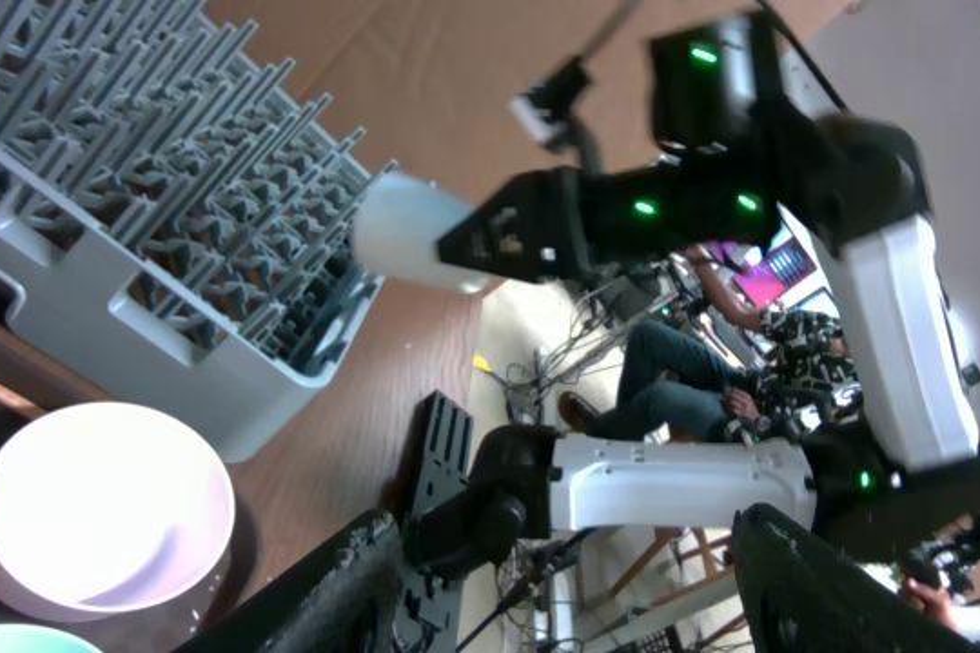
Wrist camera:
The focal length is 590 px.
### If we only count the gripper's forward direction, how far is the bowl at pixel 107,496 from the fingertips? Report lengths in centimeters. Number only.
19.5

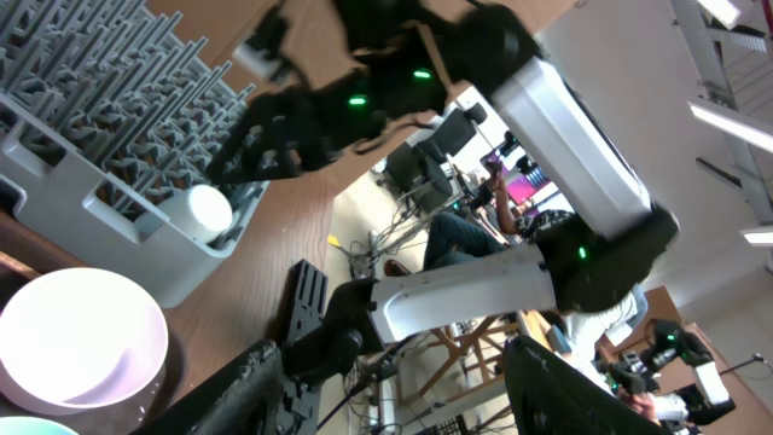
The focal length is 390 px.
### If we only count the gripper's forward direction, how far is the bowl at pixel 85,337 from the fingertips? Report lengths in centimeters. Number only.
19.0

